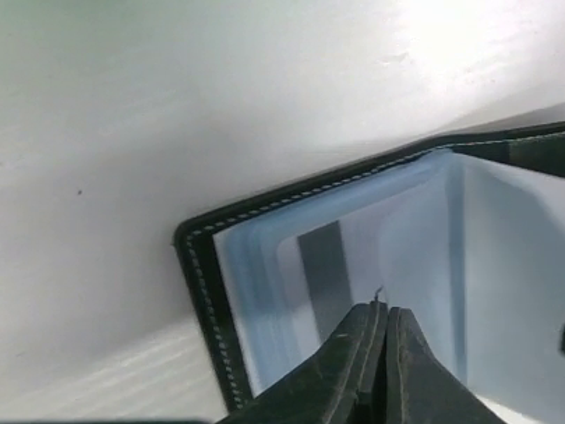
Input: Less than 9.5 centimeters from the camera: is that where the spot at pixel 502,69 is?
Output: no
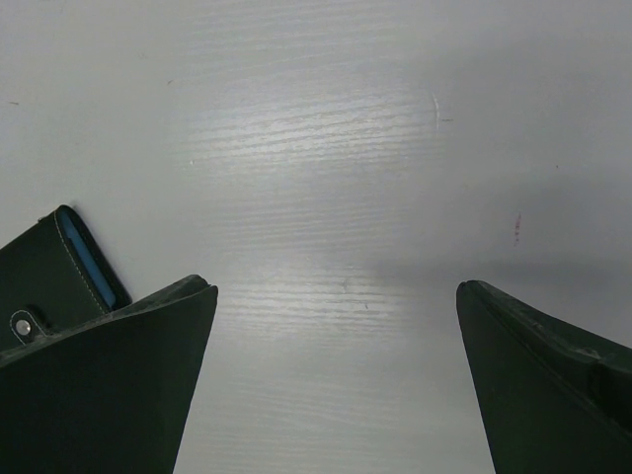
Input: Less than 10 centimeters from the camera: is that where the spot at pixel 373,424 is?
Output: no
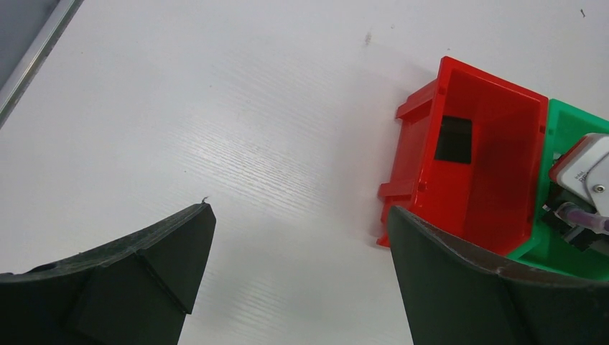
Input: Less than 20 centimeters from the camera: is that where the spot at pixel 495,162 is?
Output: no
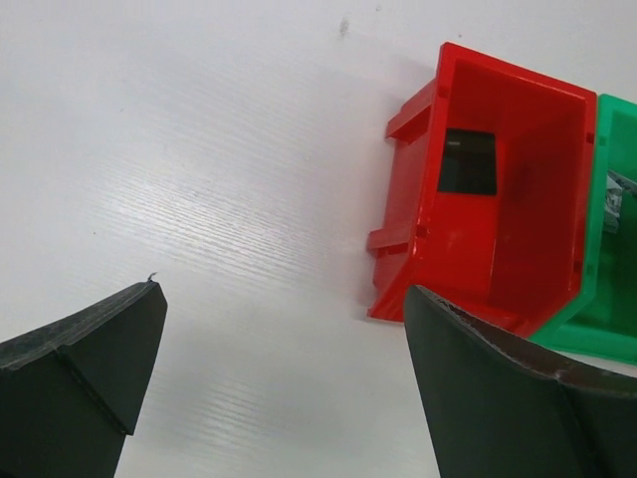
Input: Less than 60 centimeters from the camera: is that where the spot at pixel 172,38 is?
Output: yes
